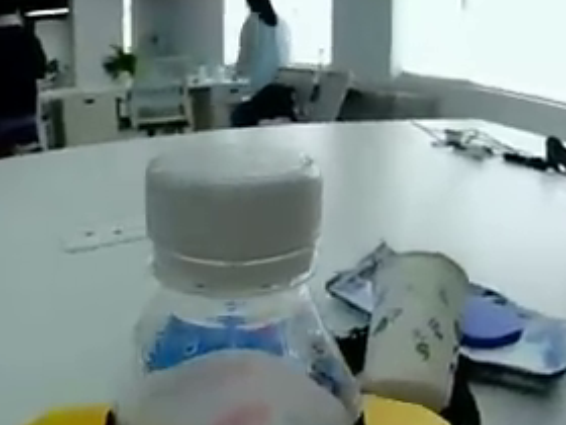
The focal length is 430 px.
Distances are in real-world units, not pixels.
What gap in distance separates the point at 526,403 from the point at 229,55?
183.09 inches

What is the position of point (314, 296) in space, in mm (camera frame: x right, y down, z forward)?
(28, 72, 368)

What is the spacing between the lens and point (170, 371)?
77mm

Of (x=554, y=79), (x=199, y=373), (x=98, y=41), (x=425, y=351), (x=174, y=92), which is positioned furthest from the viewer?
(x=98, y=41)

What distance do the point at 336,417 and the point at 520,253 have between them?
0.480 metres

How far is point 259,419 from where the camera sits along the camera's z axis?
0.257 feet

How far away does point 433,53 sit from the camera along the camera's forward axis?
2585 mm

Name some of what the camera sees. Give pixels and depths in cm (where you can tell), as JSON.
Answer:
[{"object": "white cap", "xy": [233, 213], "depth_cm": 7.0}, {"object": "clear plastic bottle", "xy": [235, 391]}]

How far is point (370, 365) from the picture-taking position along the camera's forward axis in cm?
22.5

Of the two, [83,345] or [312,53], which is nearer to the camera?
[83,345]

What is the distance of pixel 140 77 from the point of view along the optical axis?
9.785ft

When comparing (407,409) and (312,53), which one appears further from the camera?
(312,53)

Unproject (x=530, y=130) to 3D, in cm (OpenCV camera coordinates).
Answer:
(139.7, -45.3, 208.4)

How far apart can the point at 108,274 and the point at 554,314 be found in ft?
1.419

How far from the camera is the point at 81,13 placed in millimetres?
4657

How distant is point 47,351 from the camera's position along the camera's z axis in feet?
0.870

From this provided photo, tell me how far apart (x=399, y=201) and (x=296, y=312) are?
0.580 m

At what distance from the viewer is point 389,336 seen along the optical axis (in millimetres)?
226
